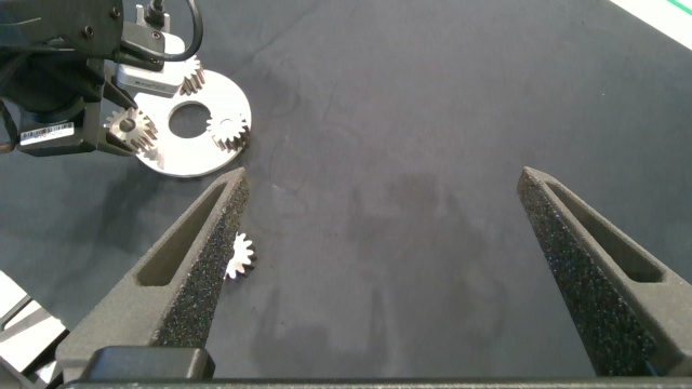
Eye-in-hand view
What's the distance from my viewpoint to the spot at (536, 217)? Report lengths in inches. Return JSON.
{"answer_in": 4.5}
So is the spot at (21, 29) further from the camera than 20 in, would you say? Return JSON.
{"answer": false}
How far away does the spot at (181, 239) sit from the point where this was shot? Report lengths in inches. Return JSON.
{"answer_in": 3.6}
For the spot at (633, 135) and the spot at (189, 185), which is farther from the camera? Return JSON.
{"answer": "spot at (633, 135)"}
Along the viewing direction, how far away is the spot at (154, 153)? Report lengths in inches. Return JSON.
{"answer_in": 15.2}
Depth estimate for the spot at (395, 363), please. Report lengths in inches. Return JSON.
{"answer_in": 13.8}
